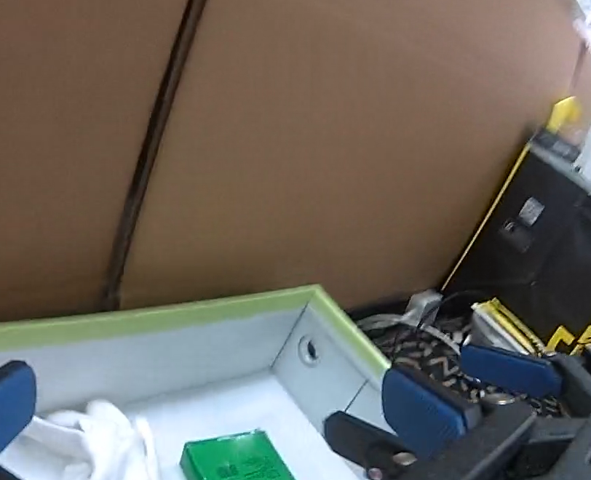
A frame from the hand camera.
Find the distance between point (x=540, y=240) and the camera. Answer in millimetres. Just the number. 603
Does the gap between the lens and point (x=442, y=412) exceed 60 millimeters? yes
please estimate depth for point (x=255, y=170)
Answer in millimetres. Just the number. 319
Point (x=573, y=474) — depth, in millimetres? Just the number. 70
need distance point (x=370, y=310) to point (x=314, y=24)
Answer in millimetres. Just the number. 332
